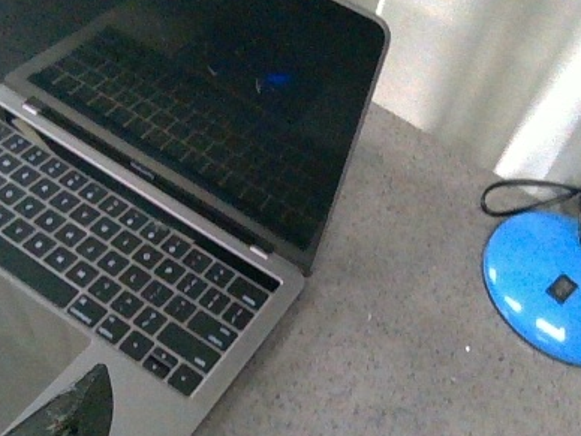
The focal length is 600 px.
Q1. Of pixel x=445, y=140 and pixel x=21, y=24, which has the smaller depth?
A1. pixel x=21, y=24

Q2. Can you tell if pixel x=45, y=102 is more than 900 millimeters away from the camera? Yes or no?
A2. No

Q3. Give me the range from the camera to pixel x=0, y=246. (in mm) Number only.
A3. 393

